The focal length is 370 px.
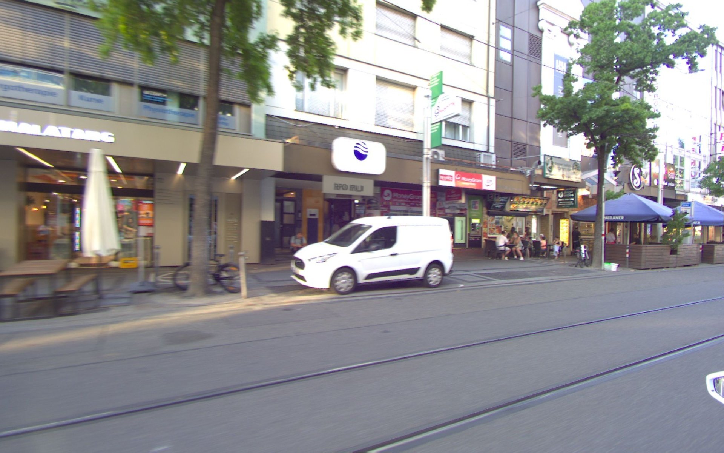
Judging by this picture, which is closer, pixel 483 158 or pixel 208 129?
pixel 208 129

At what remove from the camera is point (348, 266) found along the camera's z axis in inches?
352

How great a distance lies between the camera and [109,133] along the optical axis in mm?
8637

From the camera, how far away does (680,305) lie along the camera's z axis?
308 inches

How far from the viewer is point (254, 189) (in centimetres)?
1272

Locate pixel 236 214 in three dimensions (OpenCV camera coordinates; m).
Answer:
(-4.37, -0.47, 12.62)

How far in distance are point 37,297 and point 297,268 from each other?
501cm

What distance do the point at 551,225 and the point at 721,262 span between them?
7800mm

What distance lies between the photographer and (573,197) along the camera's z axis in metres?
18.4

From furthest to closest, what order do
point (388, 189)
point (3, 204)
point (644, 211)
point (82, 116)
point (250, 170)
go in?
point (644, 211)
point (388, 189)
point (250, 170)
point (3, 204)
point (82, 116)

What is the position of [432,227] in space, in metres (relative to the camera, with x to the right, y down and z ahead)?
(1.81, -0.05, 9.96)

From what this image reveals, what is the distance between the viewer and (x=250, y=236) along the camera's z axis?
12686mm

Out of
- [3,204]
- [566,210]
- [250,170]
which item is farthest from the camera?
[566,210]

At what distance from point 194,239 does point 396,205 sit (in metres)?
9.40

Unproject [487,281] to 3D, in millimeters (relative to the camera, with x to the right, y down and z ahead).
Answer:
(3574, 1464, 10823)

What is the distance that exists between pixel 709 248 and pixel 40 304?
27086 millimetres

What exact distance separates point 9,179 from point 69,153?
260 centimetres

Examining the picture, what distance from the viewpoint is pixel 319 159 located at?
37.2 feet

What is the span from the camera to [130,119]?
8876 mm

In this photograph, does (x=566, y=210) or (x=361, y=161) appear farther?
(x=566, y=210)

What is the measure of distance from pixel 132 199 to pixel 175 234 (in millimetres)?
1741

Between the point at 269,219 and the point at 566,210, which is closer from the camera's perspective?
the point at 269,219

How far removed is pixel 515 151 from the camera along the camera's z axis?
64.6 ft
